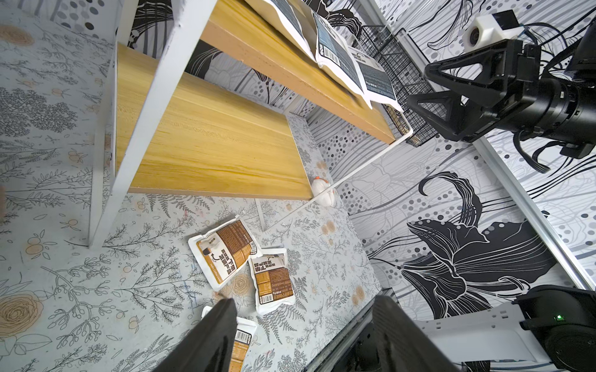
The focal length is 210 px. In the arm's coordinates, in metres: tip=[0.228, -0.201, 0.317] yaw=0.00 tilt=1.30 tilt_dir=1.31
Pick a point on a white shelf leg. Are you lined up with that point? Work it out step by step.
White shelf leg: pixel (150, 120)
Where the gripper would land if it went straight down: (138, 359)
Error right in the image ≈ -0.094 m, ignoring height (the point only appears right of the landing spot because of the viewpoint)
Error up in the image ≈ 0.101 m
Image right, in the arm's axes = (cos(yaw), sin(yaw)) = (cos(0.00), sin(0.00)) = (1.000, 0.000)
Image up, in the arm's axes = (-sin(yaw), cos(yaw)) = (0.000, 1.000)
Move = error right × image right + error up × image up = -0.094 × (1.000, 0.000) + 0.101 × (0.000, 1.000) = (-0.094, 0.101) m
Target = tip + move = (0.228, -0.201) + (-0.094, 0.101) = (0.134, -0.100) m
Length of the move = √((-0.094)² + 0.101²) = 0.138 m
Lined up (within 0.02 m)? 0.138 ≥ 0.02, so no
